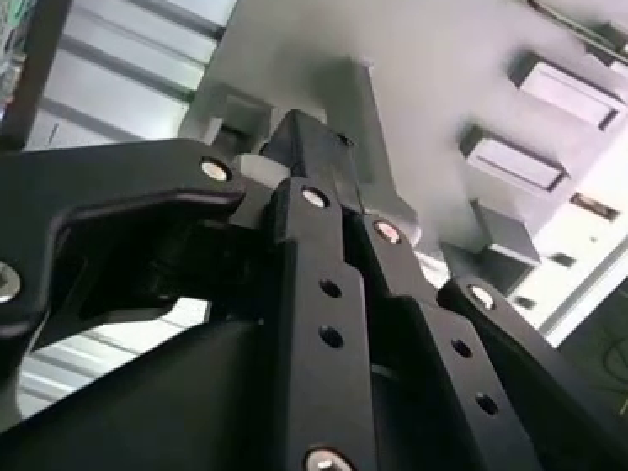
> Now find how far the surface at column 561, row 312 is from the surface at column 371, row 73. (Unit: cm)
22.2 centimeters
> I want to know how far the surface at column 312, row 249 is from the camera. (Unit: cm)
10.4 centimeters
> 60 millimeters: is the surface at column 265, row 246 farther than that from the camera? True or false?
True
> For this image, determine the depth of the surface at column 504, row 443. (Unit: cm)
8.3 centimeters
